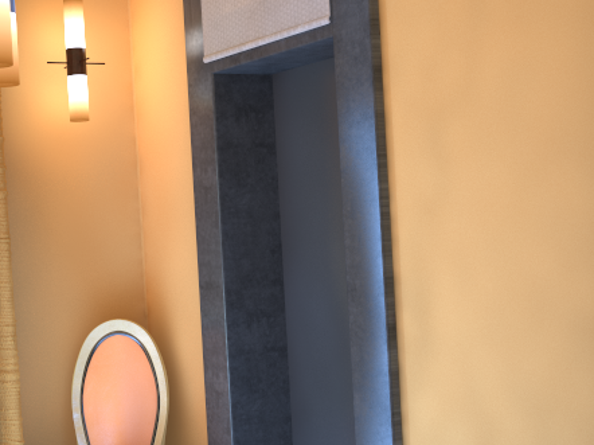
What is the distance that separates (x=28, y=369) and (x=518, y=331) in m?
2.52

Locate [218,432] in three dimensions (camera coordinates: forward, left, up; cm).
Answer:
(495, 33, -88)

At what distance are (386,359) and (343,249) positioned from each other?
769 millimetres

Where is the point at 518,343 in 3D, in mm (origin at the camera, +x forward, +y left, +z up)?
(3518, -634, -350)

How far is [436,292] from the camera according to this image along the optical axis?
3.81 metres

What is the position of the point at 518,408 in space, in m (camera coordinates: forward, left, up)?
(3.53, -0.64, -0.54)

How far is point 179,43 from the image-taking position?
5167mm

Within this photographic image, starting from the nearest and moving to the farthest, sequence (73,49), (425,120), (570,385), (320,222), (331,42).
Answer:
(570,385) < (425,120) < (331,42) < (320,222) < (73,49)

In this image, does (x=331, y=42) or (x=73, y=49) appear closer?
(x=331, y=42)

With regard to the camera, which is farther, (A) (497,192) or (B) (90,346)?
(B) (90,346)

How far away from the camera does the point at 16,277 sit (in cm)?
521

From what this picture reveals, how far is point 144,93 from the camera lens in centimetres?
547

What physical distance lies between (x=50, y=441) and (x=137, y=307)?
0.74 metres

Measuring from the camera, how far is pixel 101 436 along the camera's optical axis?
5.17 meters

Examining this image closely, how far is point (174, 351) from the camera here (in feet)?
17.5

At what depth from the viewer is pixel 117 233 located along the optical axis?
18.0 ft

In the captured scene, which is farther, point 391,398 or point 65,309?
point 65,309

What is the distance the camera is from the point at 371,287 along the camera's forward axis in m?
4.03

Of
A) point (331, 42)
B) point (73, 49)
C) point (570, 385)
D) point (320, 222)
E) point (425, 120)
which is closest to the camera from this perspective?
point (570, 385)

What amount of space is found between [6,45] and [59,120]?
2509 millimetres

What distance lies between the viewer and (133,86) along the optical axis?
5556 millimetres

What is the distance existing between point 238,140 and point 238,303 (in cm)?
67

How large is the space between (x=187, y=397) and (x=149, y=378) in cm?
19
